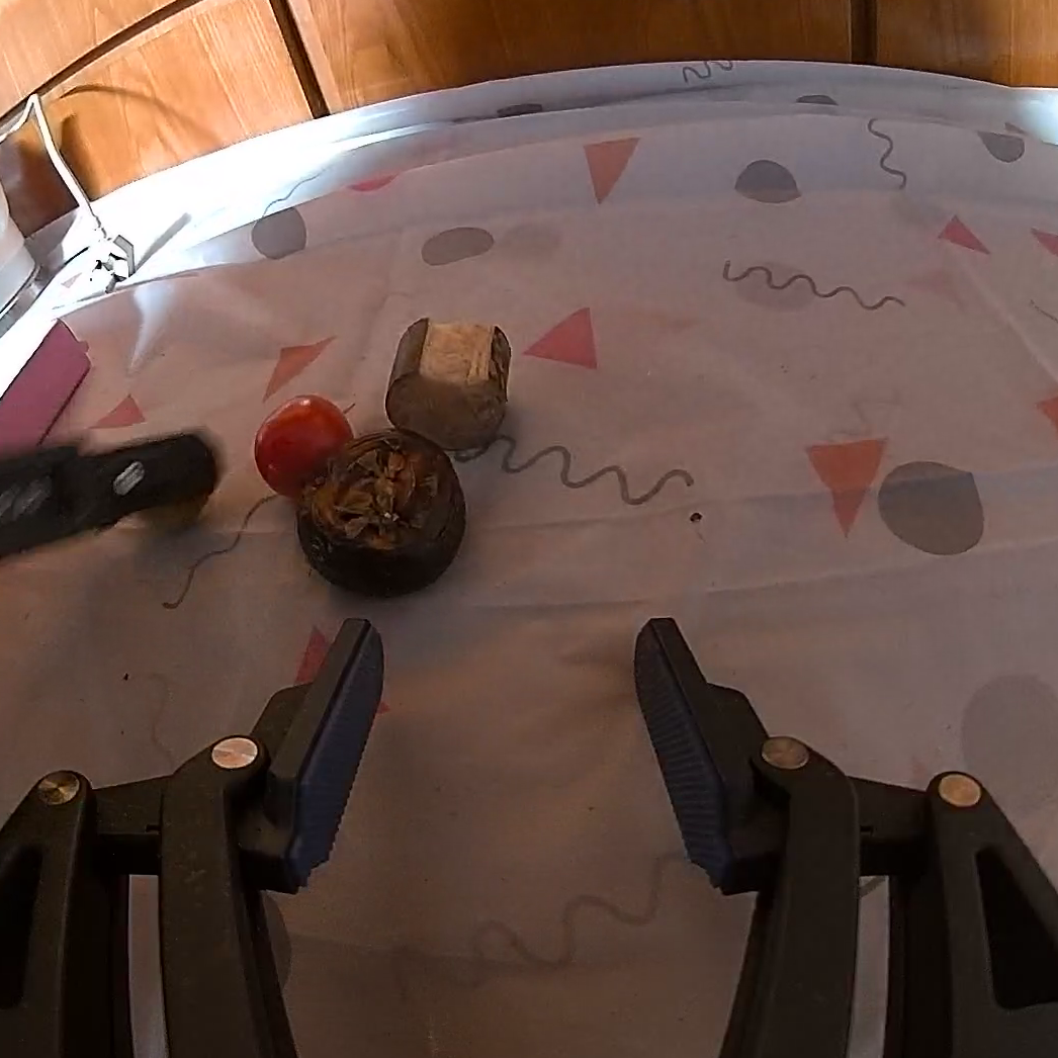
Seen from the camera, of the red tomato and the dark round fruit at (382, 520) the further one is the red tomato.
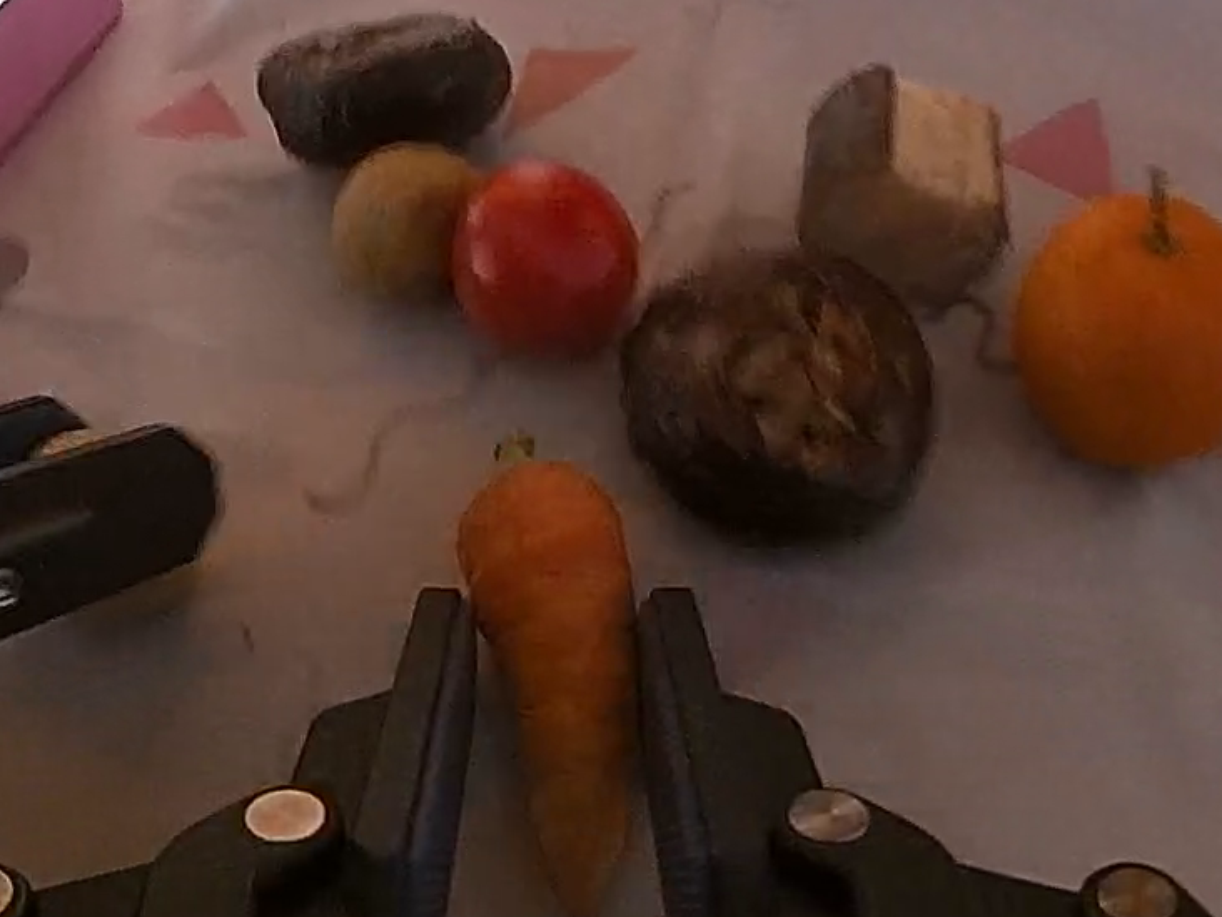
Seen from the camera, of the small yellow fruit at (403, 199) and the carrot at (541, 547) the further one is the small yellow fruit.
